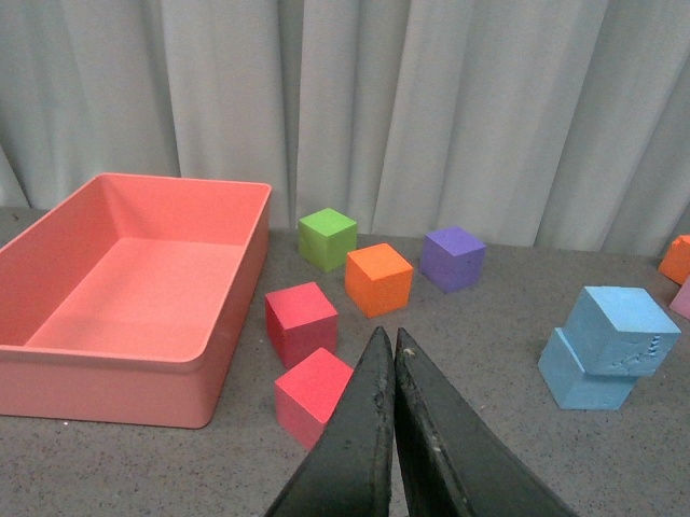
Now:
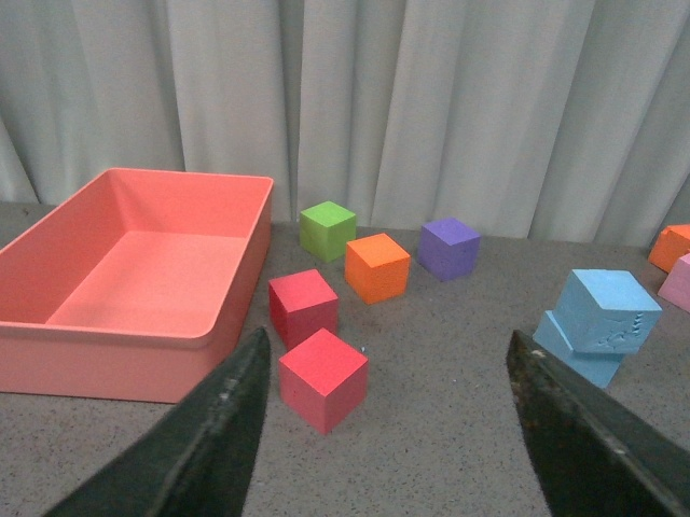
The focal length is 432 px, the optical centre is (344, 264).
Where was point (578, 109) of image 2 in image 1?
[588, 114]
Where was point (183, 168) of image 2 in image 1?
[178, 172]
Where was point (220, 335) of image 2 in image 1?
[214, 354]
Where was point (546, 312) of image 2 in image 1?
[555, 330]
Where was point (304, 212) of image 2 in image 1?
[303, 220]
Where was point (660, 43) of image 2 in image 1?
[676, 46]
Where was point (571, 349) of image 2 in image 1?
[583, 370]
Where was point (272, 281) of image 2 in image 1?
[268, 295]
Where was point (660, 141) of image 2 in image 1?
[672, 148]
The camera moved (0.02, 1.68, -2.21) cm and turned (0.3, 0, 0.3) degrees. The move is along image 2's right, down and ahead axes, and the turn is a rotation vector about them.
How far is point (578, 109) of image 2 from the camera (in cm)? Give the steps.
Match in image 1: (588, 114)
Lens distortion: small
Corrected for the turn = (588, 114) rotated by (-0.3, 0, -0.3) degrees = (587, 115)
Parallax in x = 587 - 578 = 9 px, too small to triangulate
Depth: about 62.2 cm
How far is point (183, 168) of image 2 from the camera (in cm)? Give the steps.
Match in image 1: (178, 172)
Lens distortion: small
Corrected for the turn = (178, 172) rotated by (-0.3, 0, -0.3) degrees = (178, 175)
Parallax in y = 175 - 168 = 7 px, too small to triangulate
Depth: about 71.3 cm
